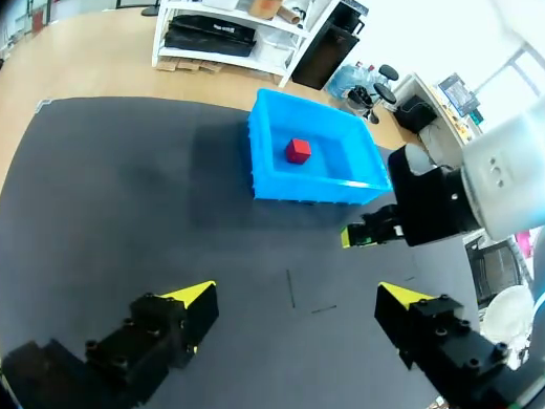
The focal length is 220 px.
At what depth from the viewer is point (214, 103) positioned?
1360 mm

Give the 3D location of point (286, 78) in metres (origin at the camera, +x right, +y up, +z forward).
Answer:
(0.096, 1.076, 1.660)

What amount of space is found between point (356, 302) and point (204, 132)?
355 millimetres

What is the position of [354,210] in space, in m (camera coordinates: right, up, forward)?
(0.146, -0.010, 0.375)

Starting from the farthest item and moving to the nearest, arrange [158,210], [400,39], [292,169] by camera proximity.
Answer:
[400,39]
[292,169]
[158,210]

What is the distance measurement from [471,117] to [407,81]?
0.913 meters

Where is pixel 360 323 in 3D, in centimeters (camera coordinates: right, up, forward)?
(12.8, -18.2, 28.0)

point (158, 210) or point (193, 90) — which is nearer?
point (158, 210)

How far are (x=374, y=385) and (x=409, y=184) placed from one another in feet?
1.035

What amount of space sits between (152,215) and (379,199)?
0.410m

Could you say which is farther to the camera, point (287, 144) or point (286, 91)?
point (286, 91)

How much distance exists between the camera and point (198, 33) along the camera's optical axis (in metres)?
1.206

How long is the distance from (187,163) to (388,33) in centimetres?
236.7

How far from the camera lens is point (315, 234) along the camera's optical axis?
322 mm

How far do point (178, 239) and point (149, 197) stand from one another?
0.068 m

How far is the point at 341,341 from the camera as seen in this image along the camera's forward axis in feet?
0.847

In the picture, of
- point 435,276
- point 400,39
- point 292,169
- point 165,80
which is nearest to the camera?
point 292,169

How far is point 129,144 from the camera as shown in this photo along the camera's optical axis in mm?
268

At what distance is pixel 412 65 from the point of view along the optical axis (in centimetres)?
178.2

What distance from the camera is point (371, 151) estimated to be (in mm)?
371

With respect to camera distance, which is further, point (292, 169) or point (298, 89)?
point (298, 89)

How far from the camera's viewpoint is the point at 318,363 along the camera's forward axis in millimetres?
233

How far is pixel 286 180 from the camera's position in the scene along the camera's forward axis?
268mm
